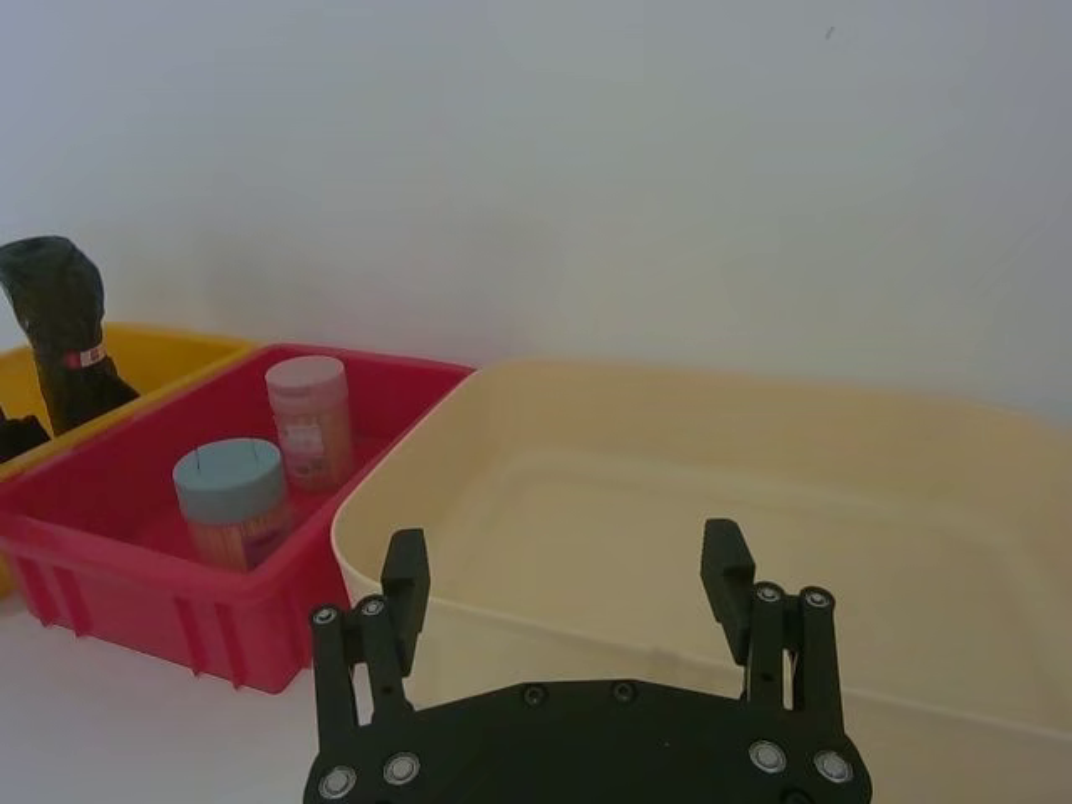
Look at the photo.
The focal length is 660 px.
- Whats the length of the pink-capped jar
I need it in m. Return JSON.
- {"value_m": 0.090}
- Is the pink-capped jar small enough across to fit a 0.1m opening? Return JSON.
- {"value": true}
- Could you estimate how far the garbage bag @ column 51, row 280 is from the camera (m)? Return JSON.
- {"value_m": 0.396}
